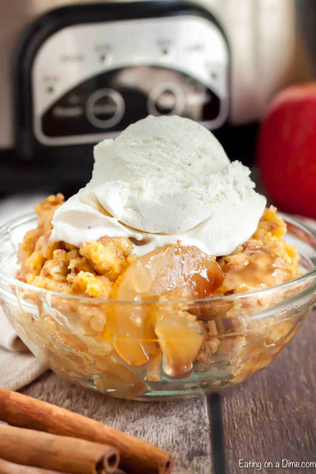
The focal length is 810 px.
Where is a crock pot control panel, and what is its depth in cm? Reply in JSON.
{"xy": [127, 77], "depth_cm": 48.4}
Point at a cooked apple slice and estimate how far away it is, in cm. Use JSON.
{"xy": [170, 275], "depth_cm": 30.3}
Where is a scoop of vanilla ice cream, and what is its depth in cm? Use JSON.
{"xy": [164, 191], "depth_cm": 33.0}
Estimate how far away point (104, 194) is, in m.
0.320
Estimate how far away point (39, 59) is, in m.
0.463
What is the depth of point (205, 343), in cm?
29.7
